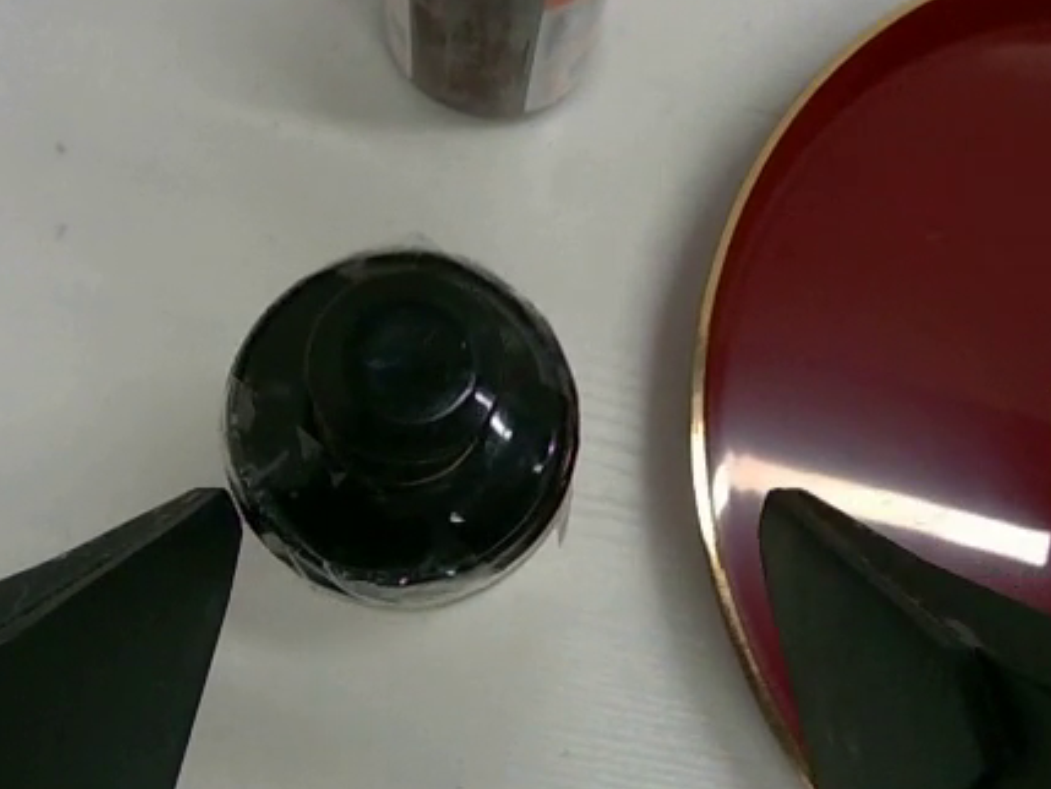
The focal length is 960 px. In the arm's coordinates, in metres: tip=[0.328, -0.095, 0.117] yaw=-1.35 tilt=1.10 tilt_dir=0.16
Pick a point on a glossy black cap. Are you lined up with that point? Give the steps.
Glossy black cap: pixel (400, 422)
Going straight down, the gripper lands at: (495, 511)
Gap right in the image ≈ -0.015 m
Gap up in the image ≈ 0.007 m
Image right, in the arm's axes = (cos(yaw), sin(yaw)) = (cos(-1.35), sin(-1.35)) = (0.219, -0.976)
Image up, in the arm's axes = (-sin(yaw), cos(yaw)) = (0.976, 0.219)
Move = gap right × image right + gap up × image up = -0.015 × (0.219, -0.976) + 0.007 × (0.976, 0.219) = (0.004, 0.016) m
Goal = tip + move = (0.328, -0.095) + (0.004, 0.016) = (0.332, -0.079) m
Length of the move = √(0.004² + 0.016²) = 0.016 m
Lined up (within 0.02 m)? 0.016 < 0.02, so yes
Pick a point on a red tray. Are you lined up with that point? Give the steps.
Red tray: pixel (1015, 317)
Going straight down, the gripper lands at: (495, 511)
Gap right in the image ≈ 0.162 m
Gap up in the image ≈ 0.070 m
Image right, in the arm's axes = (cos(yaw), sin(yaw)) = (cos(-1.35), sin(-1.35)) = (0.219, -0.976)
Image up, in the arm's axes = (-sin(yaw), cos(yaw)) = (0.976, 0.219)
Move = gap right × image right + gap up × image up = 0.162 × (0.219, -0.976) + 0.070 × (0.976, 0.219) = (0.104, -0.143) m
Goal = tip + move = (0.328, -0.095) + (0.104, -0.143) = (0.432, -0.238) m
Length of the move = √(0.104² + (-0.143)²) = 0.177 m
Lined up (within 0.02 m)? 0.177 ≥ 0.02, so no
